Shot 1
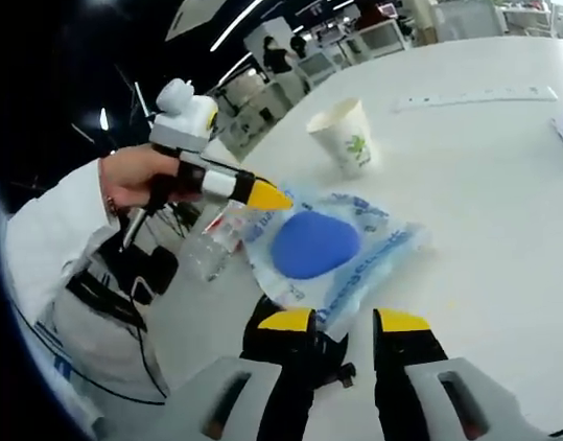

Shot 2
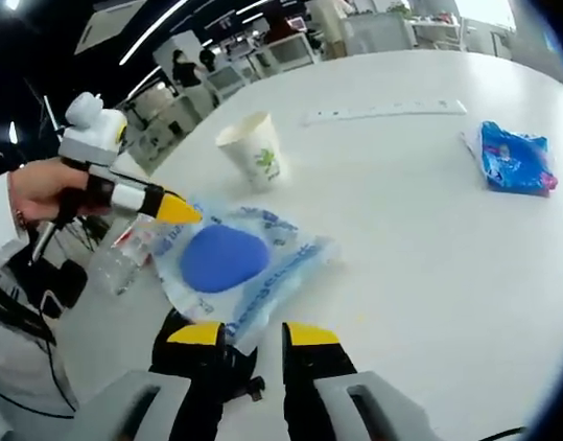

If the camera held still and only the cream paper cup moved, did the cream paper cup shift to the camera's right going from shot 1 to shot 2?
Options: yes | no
no
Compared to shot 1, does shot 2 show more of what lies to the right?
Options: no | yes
yes
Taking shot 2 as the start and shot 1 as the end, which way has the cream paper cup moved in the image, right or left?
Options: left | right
right
